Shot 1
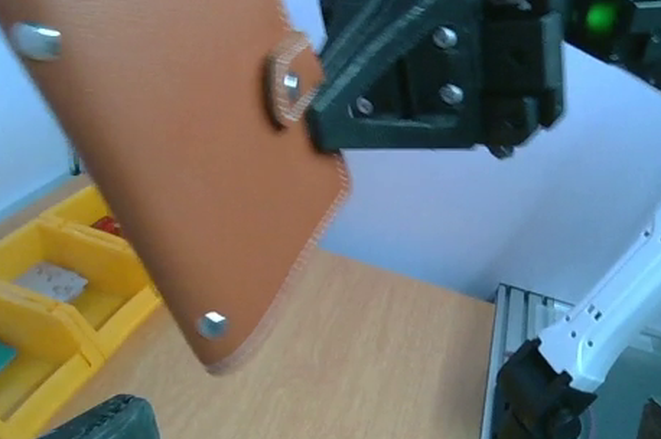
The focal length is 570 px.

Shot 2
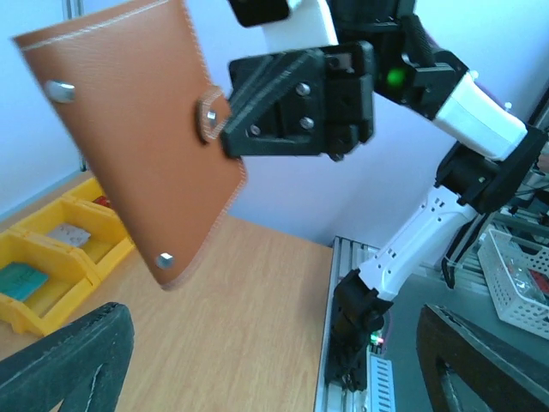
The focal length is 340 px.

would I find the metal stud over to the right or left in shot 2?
left

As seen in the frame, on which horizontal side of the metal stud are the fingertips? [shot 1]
right

